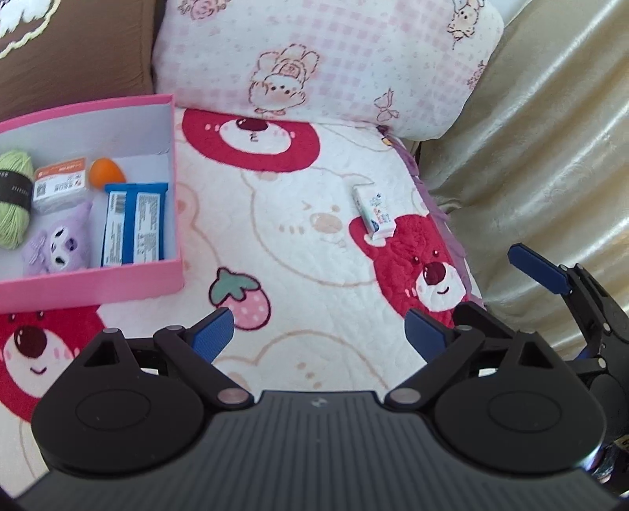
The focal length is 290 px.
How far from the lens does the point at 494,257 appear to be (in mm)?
643

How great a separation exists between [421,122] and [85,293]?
635 mm

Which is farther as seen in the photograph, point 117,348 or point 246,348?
point 246,348

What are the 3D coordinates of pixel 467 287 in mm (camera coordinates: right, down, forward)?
(254, 75, 448)

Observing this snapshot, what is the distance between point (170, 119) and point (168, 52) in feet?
0.383

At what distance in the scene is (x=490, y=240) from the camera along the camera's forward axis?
656mm

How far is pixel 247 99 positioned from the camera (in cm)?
40.8

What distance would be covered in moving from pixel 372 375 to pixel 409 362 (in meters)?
0.060

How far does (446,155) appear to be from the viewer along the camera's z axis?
75.9 cm

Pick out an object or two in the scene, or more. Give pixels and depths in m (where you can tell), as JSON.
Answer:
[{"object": "purple plush", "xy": [59, 244]}, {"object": "orange-and-white packet", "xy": [59, 189]}, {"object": "bear-print blanket", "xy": [299, 244], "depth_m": 0.379}, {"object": "pink box", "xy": [98, 289], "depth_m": 0.214}, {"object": "cream curtain", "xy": [550, 157], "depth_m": 0.498}, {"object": "blue-and-white pack", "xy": [134, 224], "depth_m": 0.286}]

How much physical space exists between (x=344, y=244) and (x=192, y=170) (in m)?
0.231

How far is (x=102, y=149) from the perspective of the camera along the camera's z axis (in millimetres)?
293

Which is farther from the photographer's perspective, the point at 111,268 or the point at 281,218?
the point at 281,218

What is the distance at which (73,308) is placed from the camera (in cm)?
23.5

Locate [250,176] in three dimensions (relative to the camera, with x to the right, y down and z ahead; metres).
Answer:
(-0.092, -0.092, 0.391)

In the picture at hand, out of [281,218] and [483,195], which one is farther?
[483,195]

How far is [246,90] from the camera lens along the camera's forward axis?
393 millimetres

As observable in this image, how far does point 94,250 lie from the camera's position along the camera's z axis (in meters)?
0.268
